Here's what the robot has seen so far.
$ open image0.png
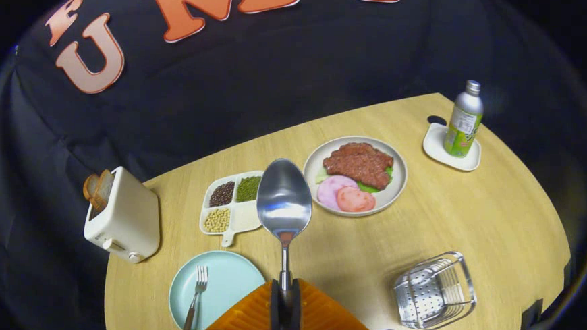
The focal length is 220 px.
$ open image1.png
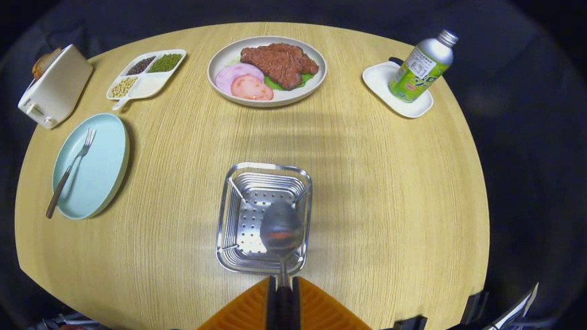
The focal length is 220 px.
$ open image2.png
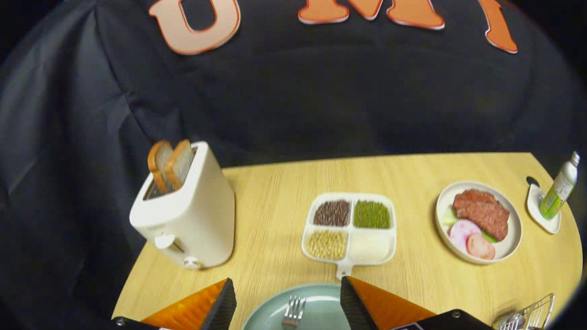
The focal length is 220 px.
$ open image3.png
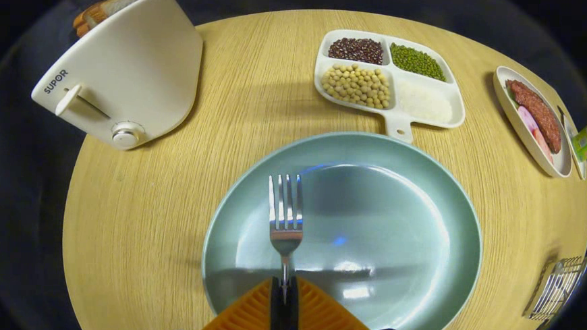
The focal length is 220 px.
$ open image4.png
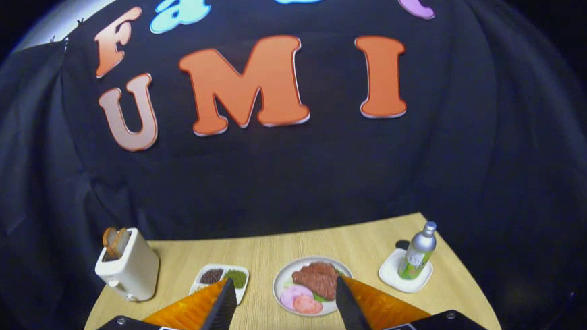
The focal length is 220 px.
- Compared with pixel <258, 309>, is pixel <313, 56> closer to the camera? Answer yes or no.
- no
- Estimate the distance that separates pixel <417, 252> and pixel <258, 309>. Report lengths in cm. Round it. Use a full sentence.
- Measured in 3D, the distance from pixel <417, 252> to pixel <258, 309> is 39 centimetres.
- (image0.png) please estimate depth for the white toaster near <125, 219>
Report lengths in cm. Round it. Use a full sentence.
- Looking through the camera, the white toaster near <125, 219> is about 33 centimetres away.
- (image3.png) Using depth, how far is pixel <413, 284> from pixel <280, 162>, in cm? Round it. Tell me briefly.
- As the crow flies, pixel <413, 284> to pixel <280, 162> is 15 centimetres.
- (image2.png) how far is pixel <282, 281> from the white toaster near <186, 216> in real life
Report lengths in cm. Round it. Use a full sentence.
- The distance from the white toaster near <186, 216> to pixel <282, 281> is 18 centimetres.
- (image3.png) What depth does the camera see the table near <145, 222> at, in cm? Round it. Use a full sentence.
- Relative to the camera, the table near <145, 222> sits at a depth of 17 centimetres.
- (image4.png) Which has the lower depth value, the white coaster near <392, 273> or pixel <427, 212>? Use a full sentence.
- Out of the white coaster near <392, 273> and pixel <427, 212>, closest to the camera is the white coaster near <392, 273>.
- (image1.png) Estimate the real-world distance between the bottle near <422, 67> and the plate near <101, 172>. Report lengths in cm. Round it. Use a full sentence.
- The segment joining the bottle near <422, 67> and the plate near <101, 172> has a length of 54 centimetres.
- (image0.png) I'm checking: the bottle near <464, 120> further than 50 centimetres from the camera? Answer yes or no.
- no
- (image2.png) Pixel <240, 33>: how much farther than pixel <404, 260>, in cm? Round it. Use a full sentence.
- Behind pixel <404, 260>, at a greater camera distance, sits pixel <240, 33>, by 16 centimetres.
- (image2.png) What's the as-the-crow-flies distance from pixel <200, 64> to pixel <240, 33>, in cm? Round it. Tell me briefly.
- The distance of pixel <200, 64> from pixel <240, 33> is about 16 centimetres.
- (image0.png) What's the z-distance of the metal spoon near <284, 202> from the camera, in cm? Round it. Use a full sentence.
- The camera sees the metal spoon near <284, 202> at a depth of 15 centimetres.
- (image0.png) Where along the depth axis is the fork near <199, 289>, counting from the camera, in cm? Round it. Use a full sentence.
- Seen from the camera, the fork near <199, 289> lies at a depth of 30 centimetres.
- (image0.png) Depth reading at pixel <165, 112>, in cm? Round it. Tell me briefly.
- The camera is separated from pixel <165, 112> by 60 centimetres.
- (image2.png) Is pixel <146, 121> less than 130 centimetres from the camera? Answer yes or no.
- yes
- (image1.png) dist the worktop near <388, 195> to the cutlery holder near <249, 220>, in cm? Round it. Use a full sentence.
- Taking depth into account, the worktop near <388, 195> and the cutlery holder near <249, 220> are 19 centimetres apart.
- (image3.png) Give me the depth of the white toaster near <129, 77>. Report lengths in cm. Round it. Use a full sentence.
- Seen from the camera, the white toaster near <129, 77> lies at a depth of 12 centimetres.
